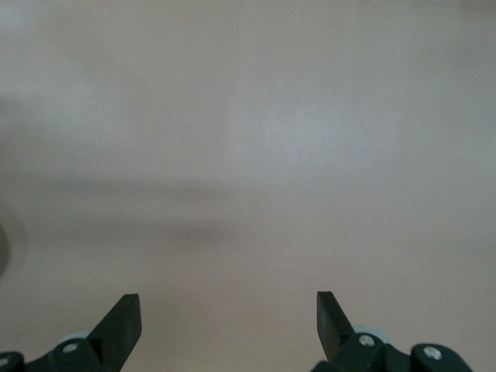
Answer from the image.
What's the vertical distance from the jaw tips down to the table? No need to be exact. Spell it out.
Four hundred twenty-five millimetres
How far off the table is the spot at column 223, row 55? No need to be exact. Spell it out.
Zero millimetres
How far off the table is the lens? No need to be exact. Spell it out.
Five hundred eighty millimetres
